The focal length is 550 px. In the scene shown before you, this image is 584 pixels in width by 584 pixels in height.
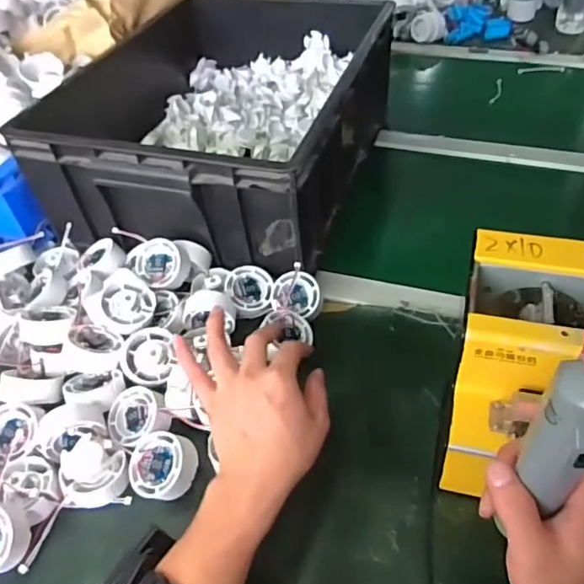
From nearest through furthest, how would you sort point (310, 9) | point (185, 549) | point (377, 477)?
point (185, 549)
point (377, 477)
point (310, 9)

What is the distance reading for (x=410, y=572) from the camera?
0.418 m

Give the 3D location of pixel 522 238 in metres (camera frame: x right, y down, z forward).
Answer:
(0.196, -0.046, 0.457)

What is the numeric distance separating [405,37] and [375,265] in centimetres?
49.3

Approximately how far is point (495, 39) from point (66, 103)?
85.3cm

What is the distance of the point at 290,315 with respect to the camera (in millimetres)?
582

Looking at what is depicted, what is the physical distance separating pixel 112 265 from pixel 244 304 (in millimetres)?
173

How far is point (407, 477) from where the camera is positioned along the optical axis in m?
0.473

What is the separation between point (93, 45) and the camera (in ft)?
2.677

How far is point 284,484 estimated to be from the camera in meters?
0.394

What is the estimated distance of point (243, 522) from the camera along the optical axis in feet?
1.257

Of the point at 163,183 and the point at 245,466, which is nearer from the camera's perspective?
the point at 245,466

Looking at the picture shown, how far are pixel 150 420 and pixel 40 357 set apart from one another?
0.481 feet

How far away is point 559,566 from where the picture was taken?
294 millimetres

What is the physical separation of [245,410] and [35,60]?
59.6cm

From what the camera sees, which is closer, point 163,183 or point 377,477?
point 377,477

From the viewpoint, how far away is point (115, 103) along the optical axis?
83.0cm

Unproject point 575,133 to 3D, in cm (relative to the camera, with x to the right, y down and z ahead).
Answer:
(57.7, -32.2, 109.4)

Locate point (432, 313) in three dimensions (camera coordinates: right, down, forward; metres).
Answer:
(0.156, 0.024, 0.601)

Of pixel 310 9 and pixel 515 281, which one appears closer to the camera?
pixel 515 281

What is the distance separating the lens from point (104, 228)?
66.7cm

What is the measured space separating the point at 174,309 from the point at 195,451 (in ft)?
0.546

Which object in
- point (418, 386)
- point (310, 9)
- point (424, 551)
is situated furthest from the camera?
point (310, 9)
